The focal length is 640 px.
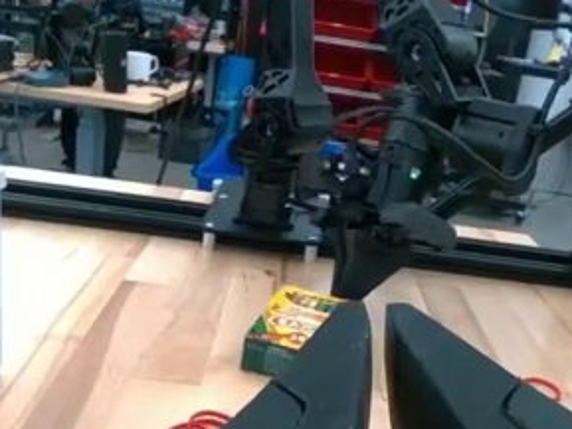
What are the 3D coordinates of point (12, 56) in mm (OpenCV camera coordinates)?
(-860, -499, 2072)

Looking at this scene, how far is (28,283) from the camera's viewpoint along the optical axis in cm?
54.6

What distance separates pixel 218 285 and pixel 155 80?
1.753 m

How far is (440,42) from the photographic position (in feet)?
1.709

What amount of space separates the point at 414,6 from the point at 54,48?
5.954 ft

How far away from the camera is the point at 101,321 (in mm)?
500

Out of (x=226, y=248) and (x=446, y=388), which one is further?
(x=226, y=248)

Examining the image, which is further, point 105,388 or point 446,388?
point 105,388

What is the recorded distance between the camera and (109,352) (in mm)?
458

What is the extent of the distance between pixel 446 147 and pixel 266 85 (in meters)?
0.206

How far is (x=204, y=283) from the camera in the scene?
1.920 ft

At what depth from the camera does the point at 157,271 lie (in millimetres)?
598

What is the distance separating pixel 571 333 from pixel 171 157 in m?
1.685

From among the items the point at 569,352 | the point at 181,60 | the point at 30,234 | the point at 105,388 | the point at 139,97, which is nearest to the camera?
the point at 105,388

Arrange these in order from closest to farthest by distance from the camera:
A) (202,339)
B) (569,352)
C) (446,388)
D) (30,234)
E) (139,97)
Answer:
(446,388), (202,339), (569,352), (30,234), (139,97)

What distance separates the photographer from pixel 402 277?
658 mm

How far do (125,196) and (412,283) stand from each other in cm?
33.8

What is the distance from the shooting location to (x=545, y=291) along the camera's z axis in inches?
26.09

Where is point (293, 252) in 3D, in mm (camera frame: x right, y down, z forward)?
(9, 40, 686)

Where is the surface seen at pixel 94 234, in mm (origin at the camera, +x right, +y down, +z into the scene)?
(-196, 21, 666)

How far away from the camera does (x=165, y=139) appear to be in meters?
2.086

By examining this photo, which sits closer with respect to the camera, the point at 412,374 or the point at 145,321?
the point at 412,374

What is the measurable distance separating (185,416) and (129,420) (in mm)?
33
